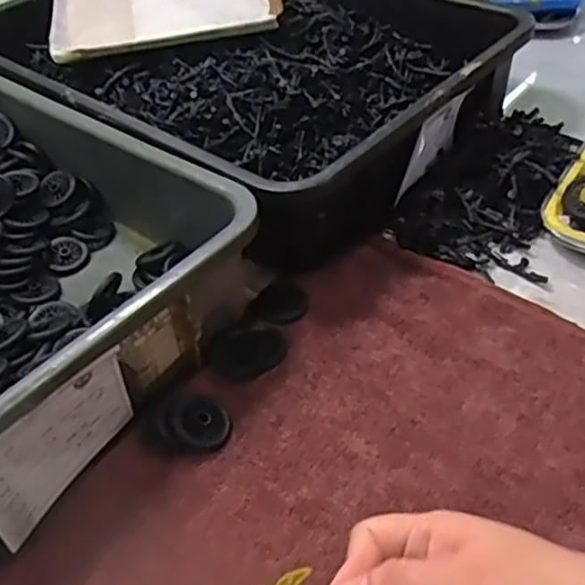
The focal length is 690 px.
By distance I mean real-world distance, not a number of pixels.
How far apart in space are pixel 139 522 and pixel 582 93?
615 mm

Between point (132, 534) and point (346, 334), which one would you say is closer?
point (132, 534)

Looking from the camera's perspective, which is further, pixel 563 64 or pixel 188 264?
pixel 563 64

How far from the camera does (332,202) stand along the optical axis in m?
0.489

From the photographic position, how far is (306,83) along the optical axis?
2.205ft

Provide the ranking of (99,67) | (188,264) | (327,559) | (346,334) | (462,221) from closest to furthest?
(327,559) → (188,264) → (346,334) → (462,221) → (99,67)

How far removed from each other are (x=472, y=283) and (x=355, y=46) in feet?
1.077

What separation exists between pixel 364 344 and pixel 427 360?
0.146 feet

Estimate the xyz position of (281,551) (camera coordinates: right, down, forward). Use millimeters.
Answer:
(-6, 142, 384)

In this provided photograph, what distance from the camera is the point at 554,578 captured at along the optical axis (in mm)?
295

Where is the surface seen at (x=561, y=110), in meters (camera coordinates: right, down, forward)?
(0.270, -0.184, 0.687)

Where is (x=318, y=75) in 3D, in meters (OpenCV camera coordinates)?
(0.026, -0.220, 0.686)

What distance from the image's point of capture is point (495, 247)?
1.833 ft

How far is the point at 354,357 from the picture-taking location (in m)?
0.481

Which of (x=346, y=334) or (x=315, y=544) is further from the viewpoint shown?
(x=346, y=334)

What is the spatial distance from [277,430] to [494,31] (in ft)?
1.499

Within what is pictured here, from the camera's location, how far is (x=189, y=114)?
645 mm

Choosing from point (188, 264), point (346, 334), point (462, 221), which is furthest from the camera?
point (462, 221)

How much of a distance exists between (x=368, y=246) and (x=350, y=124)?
0.189 meters

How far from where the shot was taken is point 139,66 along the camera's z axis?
2.255ft

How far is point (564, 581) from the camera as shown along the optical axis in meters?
0.294

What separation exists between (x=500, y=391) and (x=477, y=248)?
14.0 centimetres

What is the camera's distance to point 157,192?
541mm
